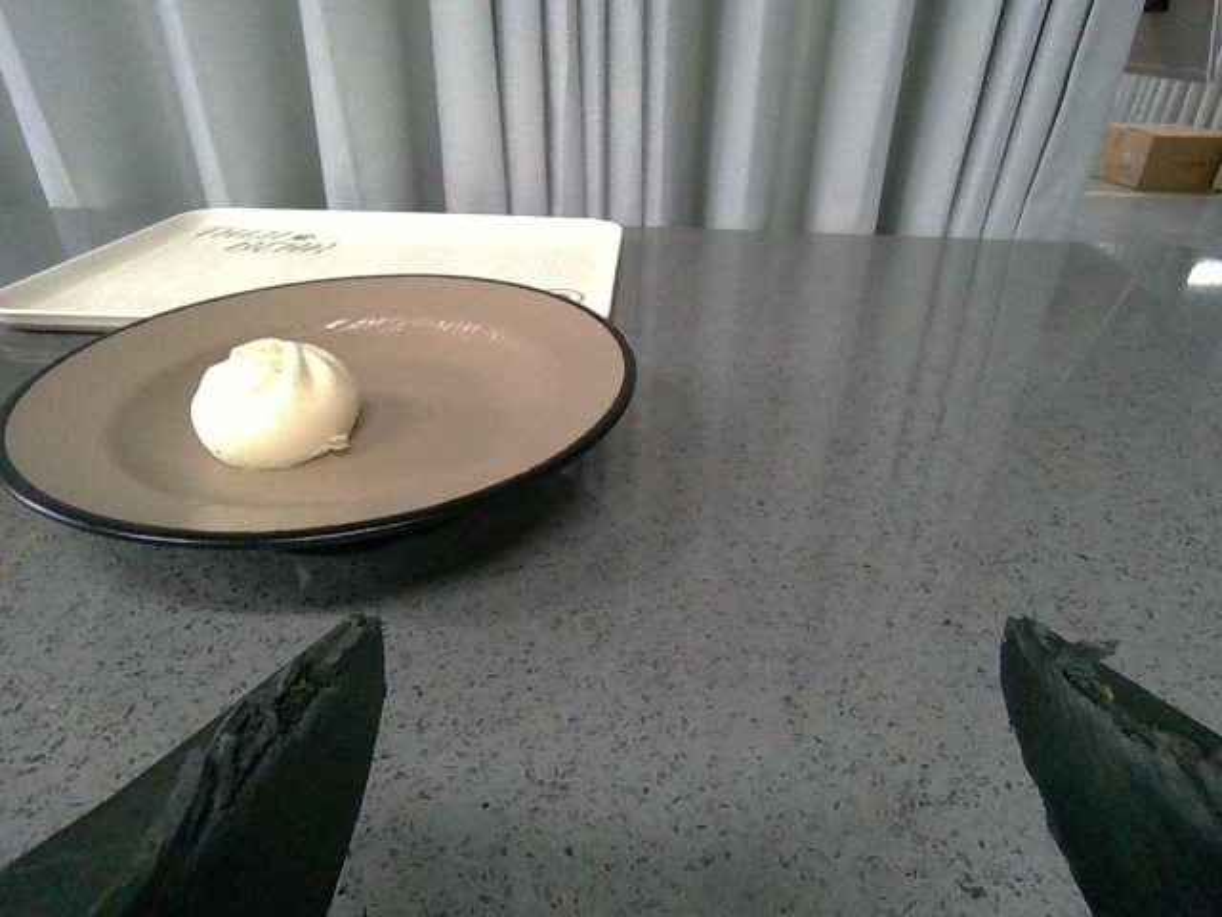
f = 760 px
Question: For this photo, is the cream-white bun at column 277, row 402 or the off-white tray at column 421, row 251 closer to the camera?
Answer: the cream-white bun

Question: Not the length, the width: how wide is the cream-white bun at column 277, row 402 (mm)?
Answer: 58 millimeters

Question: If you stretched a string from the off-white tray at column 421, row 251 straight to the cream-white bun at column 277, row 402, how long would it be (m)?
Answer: 0.381 meters

